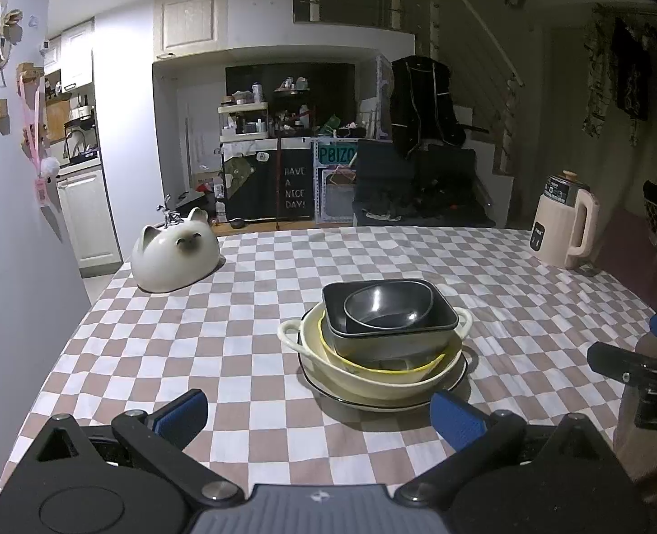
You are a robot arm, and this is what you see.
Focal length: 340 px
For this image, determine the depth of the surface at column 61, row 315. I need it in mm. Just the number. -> 911
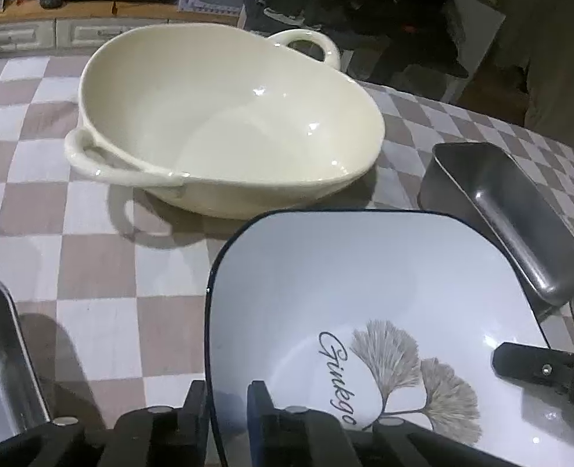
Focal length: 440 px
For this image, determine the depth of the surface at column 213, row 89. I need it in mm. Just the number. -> 309
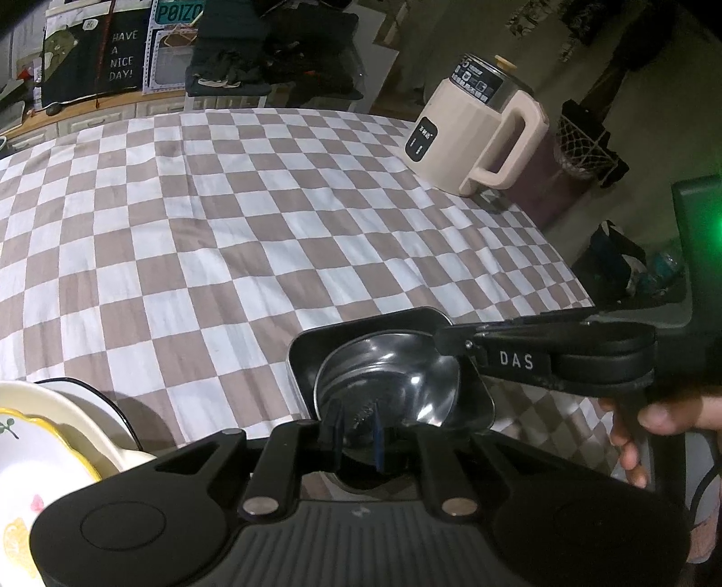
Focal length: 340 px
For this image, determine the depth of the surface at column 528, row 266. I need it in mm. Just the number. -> 440
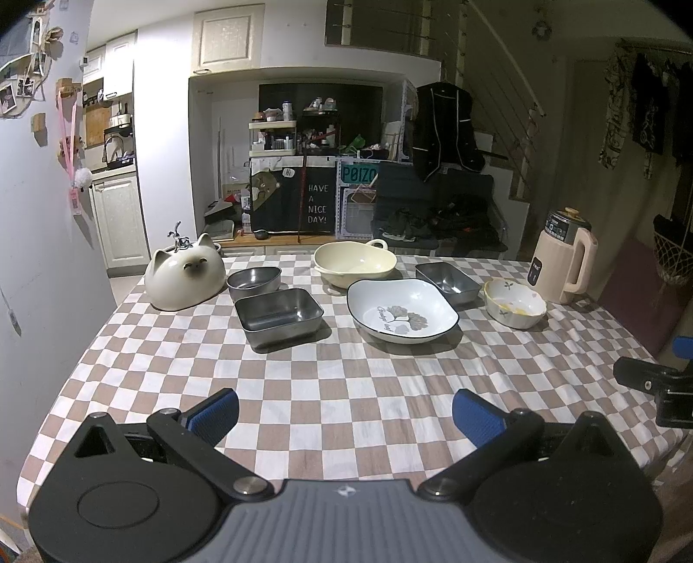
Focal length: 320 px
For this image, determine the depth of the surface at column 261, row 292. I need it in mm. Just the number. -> 578
